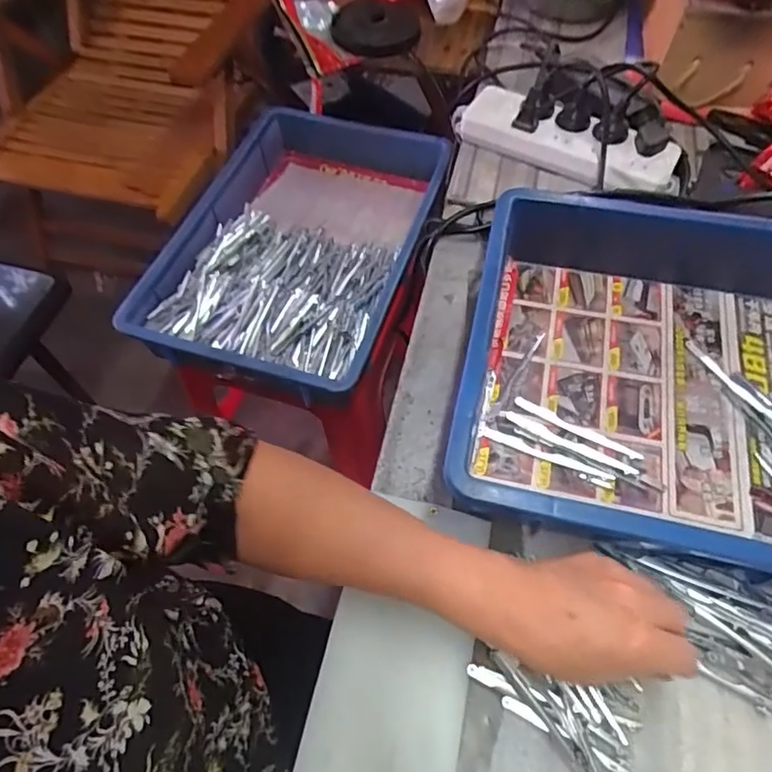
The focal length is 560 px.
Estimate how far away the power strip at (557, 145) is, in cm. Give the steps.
Edges: (461, 116), (673, 183)
Actual span ~ 24.8 cm
Apparent span = sqrt((673 - 461)**2 + (183 - 116)**2) = 222 px
Distance = focal length * actual span / apparent span = 560 * 24.8 / 222 = 62.6 cm
